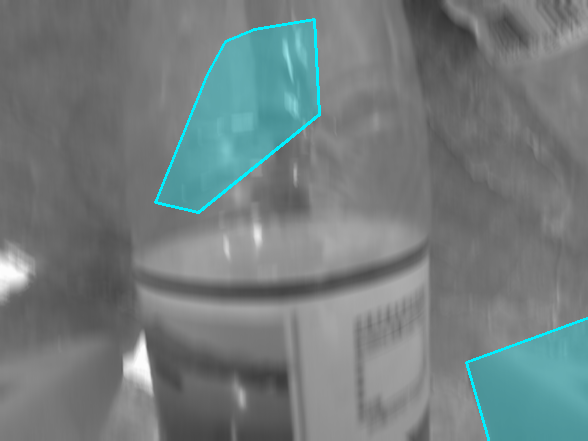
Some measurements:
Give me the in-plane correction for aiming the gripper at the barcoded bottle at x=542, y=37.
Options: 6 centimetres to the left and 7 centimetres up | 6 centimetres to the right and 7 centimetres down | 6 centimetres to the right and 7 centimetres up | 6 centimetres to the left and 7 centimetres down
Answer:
6 centimetres to the right and 7 centimetres up
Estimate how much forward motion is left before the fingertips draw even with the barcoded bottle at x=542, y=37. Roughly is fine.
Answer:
3 centimetres
